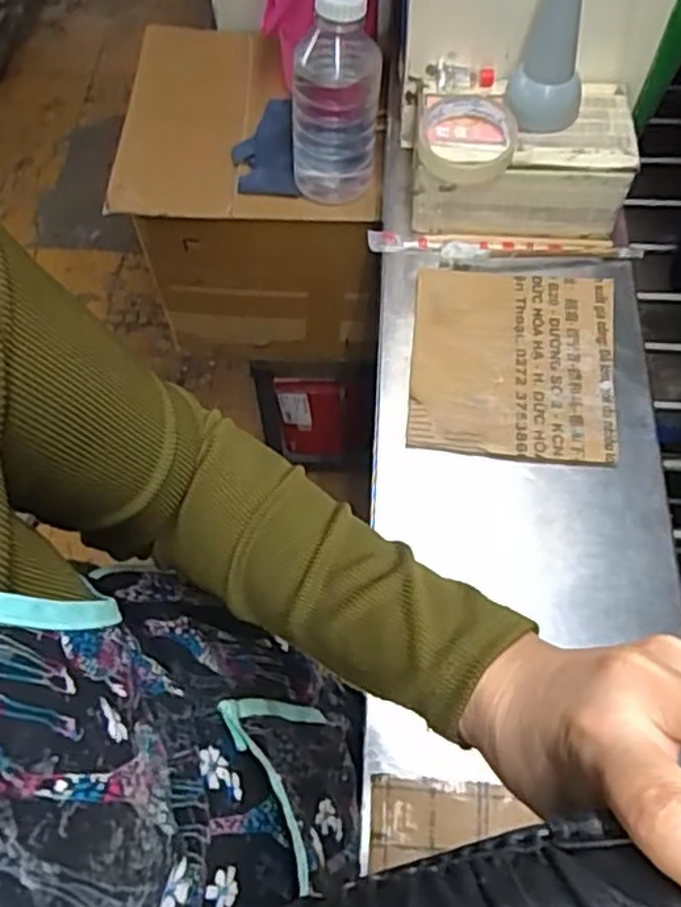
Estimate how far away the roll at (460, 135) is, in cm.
67.5
